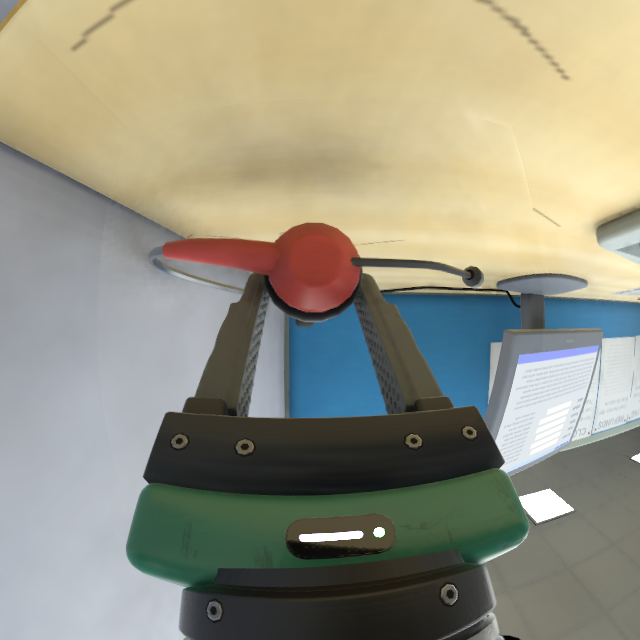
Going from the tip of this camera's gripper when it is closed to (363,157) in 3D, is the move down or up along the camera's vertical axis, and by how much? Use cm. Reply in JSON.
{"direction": "up", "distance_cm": 6.1}

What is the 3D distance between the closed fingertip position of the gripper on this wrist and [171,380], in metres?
0.17

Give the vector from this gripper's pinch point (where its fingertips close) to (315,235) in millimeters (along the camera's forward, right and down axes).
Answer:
(-44, 3, -17)

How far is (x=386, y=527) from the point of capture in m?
0.04

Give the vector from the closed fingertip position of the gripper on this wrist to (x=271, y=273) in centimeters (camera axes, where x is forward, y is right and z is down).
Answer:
(-3.9, -1.7, -0.1)

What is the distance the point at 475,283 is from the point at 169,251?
198 millimetres

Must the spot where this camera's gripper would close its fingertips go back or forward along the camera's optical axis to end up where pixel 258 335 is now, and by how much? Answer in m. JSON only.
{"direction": "back", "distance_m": 0.046}

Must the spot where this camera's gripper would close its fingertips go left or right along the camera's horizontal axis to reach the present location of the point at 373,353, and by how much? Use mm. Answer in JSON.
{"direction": "right", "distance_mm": 28}

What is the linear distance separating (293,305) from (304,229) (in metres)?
0.04

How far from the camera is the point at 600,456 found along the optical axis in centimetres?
242.7

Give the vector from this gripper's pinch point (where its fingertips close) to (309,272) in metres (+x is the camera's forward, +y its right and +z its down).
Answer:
(-0.046, 0.001, 0.000)

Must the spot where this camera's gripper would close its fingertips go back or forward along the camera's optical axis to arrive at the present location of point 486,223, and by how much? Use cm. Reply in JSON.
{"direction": "forward", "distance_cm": 2.9}

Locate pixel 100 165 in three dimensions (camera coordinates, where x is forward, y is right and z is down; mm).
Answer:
(105, -119, -84)

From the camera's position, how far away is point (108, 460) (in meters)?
0.14

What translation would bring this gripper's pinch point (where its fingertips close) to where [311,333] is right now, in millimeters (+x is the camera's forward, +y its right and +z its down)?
(489, -15, 52)

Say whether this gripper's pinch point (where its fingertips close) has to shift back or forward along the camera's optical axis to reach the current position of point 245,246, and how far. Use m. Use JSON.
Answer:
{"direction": "back", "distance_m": 0.041}

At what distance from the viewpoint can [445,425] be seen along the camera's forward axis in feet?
0.20

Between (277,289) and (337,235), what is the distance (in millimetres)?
37

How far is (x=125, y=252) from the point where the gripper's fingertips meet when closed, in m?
0.14

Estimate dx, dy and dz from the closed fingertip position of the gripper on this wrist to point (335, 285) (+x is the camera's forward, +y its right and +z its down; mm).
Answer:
(-43, 12, 6)
